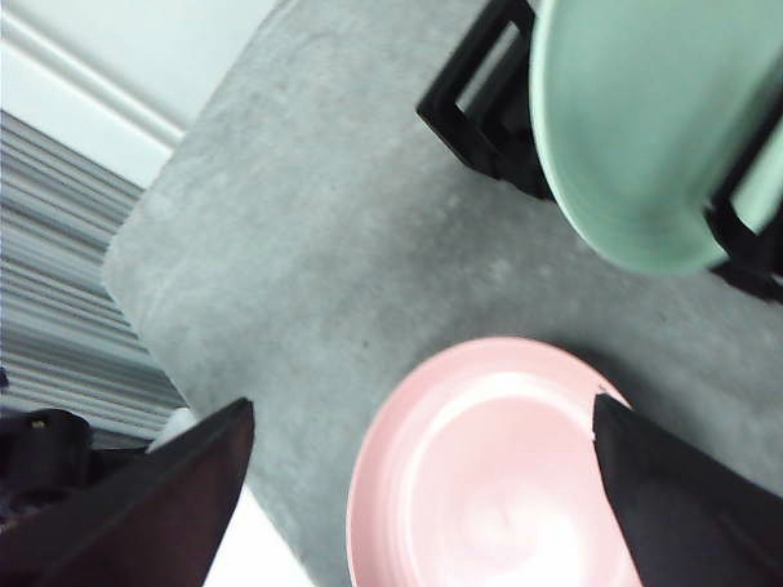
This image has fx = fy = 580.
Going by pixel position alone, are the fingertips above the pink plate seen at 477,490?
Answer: Yes.
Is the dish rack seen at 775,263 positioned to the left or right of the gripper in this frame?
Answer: Aligning the TCP with the dish rack seen at 775,263 requires a shift to the right.
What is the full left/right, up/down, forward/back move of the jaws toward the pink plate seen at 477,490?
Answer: Using the gripper's own axes, the move from the fingertips to the pink plate seen at 477,490 is 0.034 m to the right, 0.185 m down and 0.186 m forward.
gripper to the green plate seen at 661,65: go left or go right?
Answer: Relative to the gripper, the green plate seen at 661,65 is on the right.
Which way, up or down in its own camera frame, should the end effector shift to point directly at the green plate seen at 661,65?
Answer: In the wrist camera frame, the gripper points at the green plate seen at 661,65 by going up.
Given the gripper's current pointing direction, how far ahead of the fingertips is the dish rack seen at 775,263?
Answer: The forward offset of the dish rack seen at 775,263 from the gripper's fingertips along the tool axis is 0.184 m.
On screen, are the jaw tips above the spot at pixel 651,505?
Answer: Yes.
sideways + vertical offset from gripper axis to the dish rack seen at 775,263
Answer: Aligning the claw with the dish rack seen at 775,263 in the gripper frame takes 0.185 m to the right and 0.033 m down.
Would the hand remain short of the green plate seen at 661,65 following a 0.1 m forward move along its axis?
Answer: yes
